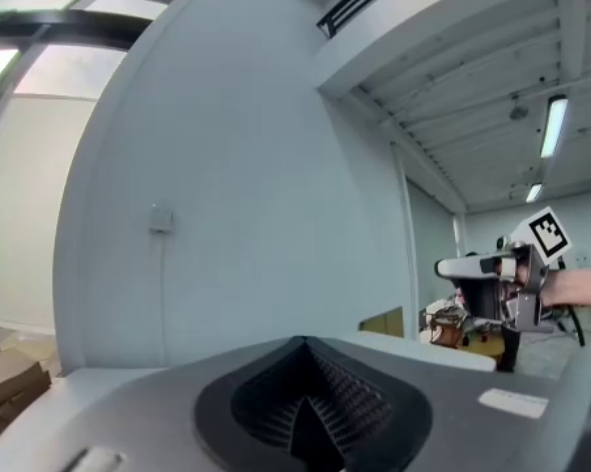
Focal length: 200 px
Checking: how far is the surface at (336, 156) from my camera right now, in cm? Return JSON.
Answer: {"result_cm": 128.8}
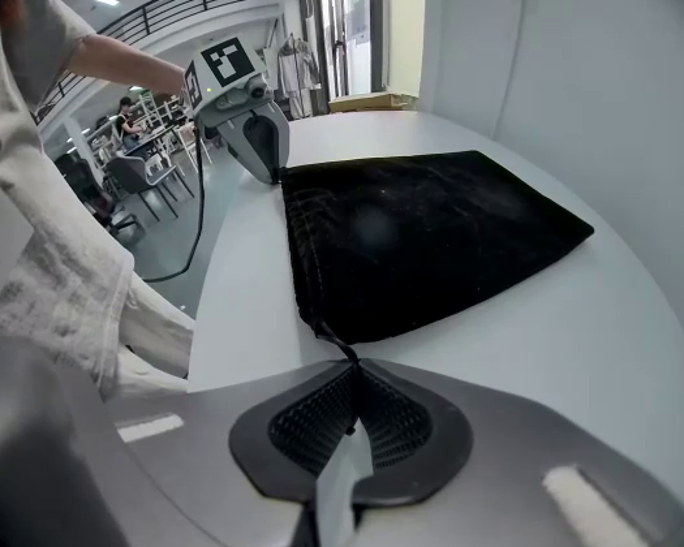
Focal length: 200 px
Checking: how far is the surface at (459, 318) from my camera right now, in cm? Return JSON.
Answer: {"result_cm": 12.6}
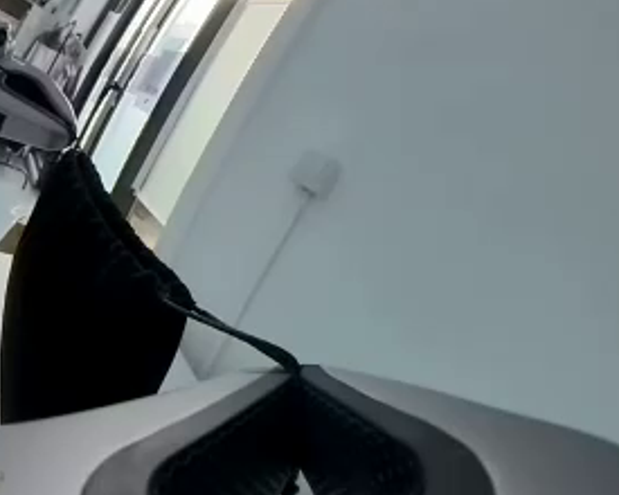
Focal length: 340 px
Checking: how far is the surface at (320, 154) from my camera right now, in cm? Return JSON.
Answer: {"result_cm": 69.3}
